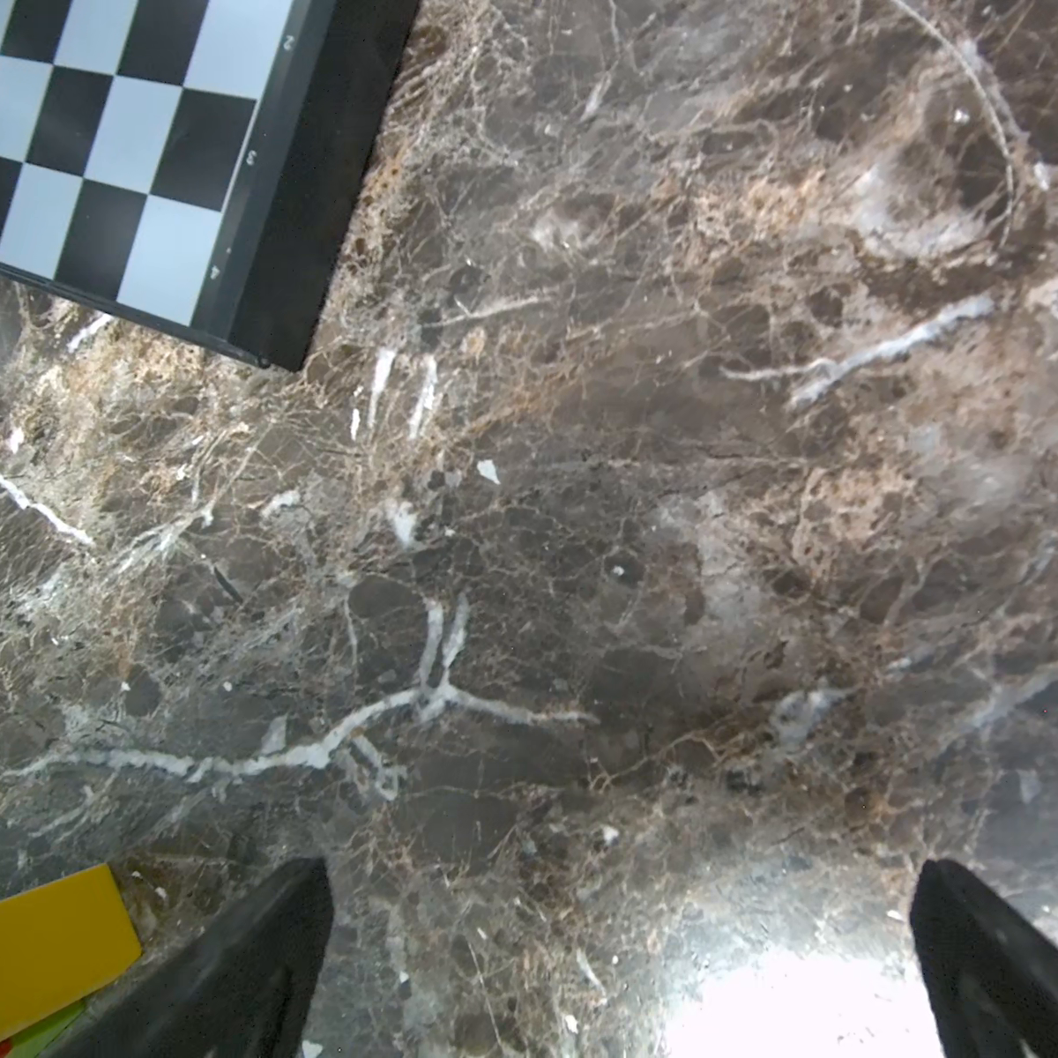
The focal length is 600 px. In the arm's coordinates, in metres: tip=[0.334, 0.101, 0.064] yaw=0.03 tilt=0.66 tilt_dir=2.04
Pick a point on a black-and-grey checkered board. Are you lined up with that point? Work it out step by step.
Black-and-grey checkered board: pixel (55, 155)
Spot straight below the gripper: (691, 792)
Error right in the picture: about -0.201 m
Error up in the picture: about 0.179 m
Picture right, in the arm's axes = (cos(yaw), sin(yaw)) = (cos(0.03), sin(0.03)) = (1.000, 0.030)
Picture up, in the arm's axes = (-sin(yaw), cos(yaw)) = (-0.030, 1.000)
Move = error right * picture right + error up * picture up = -0.201 * (1.000, 0.030) + 0.179 * (-0.030, 1.000) = (-0.206, 0.173) m
Goal = tip + move = (0.334, 0.101) + (-0.206, 0.173) = (0.128, 0.274) m
Distance to move = sqrt((-0.206)^2 + 0.173^2) = 0.269 m
Lined up (within 0.02 m)? 0.269 >= 0.02, so no
